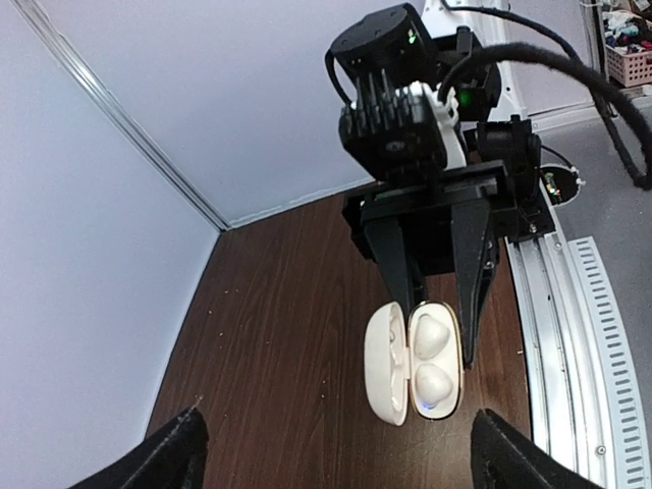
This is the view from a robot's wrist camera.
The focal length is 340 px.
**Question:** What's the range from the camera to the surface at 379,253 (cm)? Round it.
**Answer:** around 18 cm

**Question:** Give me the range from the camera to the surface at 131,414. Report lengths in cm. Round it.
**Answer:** around 59 cm

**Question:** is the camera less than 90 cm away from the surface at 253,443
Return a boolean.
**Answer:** true

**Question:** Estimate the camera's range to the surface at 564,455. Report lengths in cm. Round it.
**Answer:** around 26 cm

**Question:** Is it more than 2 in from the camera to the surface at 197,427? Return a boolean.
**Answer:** true

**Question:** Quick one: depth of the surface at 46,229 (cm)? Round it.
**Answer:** around 53 cm

